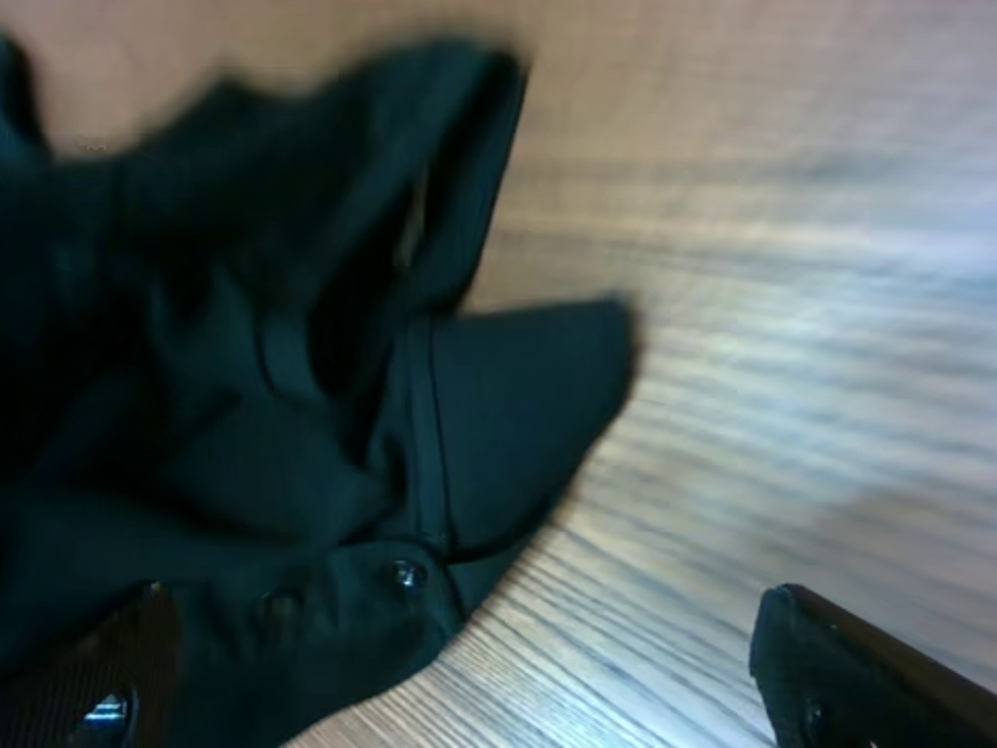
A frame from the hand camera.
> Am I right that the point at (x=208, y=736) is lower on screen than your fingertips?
Yes.
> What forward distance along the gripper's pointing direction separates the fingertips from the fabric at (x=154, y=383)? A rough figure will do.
That'd be 18 centimeters.
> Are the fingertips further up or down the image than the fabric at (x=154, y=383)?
In the image, the fingertips appear further down.
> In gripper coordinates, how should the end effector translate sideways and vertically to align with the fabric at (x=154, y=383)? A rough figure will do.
Shift 13 centimeters to the left and 5 centimeters down.
